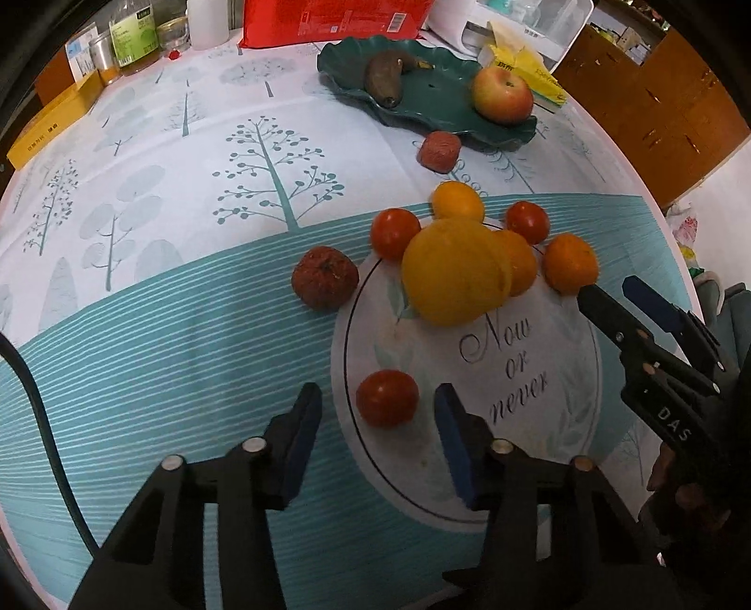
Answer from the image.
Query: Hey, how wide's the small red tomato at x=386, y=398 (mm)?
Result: 29 mm wide.
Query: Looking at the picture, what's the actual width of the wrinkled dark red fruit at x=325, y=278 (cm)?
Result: Somewhere near 3.0 cm.
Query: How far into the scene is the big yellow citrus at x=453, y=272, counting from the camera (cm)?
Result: Depth: 11.5 cm.
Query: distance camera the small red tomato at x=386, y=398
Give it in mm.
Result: Roughly 119 mm from the viewpoint.
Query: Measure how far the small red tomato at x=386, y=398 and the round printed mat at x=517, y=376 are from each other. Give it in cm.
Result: 9.1 cm
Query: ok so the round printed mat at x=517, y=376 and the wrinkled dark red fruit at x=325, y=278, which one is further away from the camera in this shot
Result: The farther one is the round printed mat.
